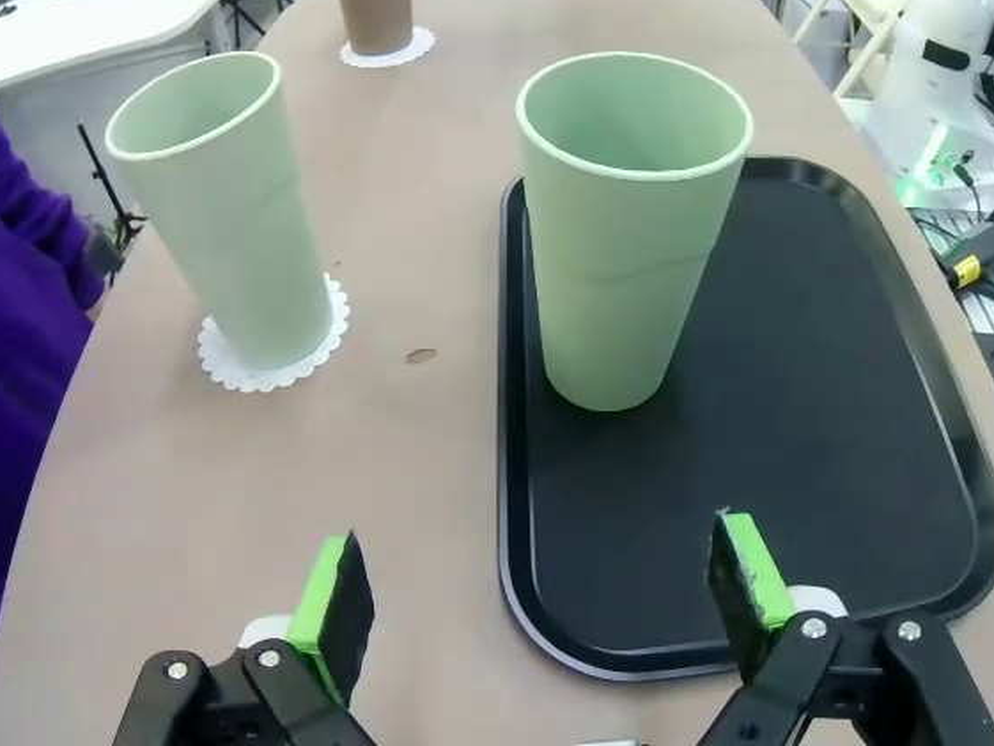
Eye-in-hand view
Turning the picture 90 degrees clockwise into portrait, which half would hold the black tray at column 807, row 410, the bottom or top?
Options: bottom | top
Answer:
bottom
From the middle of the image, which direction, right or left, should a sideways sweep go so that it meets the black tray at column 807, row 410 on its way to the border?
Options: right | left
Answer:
right
